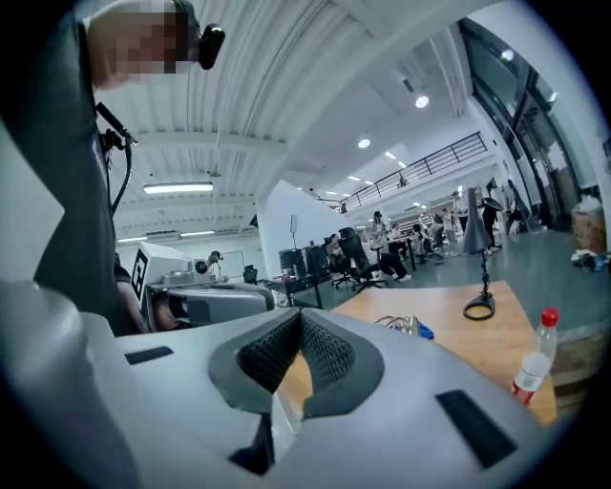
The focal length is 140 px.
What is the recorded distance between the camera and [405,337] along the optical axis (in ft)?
0.194

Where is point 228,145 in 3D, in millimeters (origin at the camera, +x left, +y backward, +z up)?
(972, -1538, 1234)

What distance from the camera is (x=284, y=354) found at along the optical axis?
0.285 ft

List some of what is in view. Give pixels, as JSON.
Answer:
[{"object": "black lamp", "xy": [478, 229]}]

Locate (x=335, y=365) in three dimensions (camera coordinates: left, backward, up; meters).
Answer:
(-0.017, -0.064, -0.069)

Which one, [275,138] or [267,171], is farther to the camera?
[267,171]

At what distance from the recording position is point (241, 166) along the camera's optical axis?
2.260m

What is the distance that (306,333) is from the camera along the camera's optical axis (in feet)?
0.314

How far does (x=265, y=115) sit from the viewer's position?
1.396 m

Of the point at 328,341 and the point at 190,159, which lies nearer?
the point at 328,341

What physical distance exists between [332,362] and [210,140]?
2200mm

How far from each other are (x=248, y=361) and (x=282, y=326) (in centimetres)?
3.3

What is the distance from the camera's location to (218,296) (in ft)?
0.332

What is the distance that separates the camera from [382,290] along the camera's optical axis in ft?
3.296

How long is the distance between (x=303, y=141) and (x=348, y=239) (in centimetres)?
162.3

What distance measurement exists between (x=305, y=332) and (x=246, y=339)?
5.0cm

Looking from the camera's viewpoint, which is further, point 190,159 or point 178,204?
point 178,204

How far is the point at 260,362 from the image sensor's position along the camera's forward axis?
6.4 centimetres
